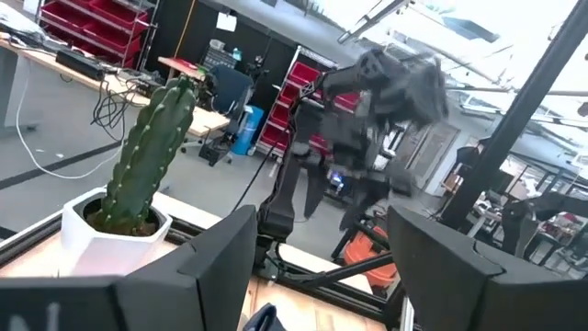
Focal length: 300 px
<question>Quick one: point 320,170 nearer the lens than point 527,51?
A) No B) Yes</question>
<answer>B)</answer>
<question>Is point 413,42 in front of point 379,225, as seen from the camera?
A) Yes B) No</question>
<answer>B)</answer>
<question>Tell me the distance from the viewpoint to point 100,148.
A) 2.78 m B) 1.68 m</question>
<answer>A)</answer>
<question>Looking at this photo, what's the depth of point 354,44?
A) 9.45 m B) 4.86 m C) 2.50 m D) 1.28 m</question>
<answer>B)</answer>
